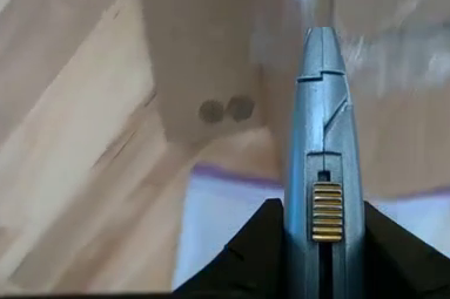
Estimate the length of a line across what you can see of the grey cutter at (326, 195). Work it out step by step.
True span ≈ 1.7 cm
Opposite edges: (286, 195), (362, 195)
Span in the image = 362 - 286 = 76 px
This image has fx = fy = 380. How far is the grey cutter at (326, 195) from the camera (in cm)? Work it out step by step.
Depth = focal length × true span / span in the image = 380 × 1.7 / 76 = 8.5 cm
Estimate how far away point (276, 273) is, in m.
0.07
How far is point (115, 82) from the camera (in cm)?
25.9
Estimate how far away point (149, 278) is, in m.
0.33
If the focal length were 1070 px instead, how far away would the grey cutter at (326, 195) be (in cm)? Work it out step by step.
Depth = focal length × true span / span in the image = 1070 × 1.7 / 76 = 23.9 cm
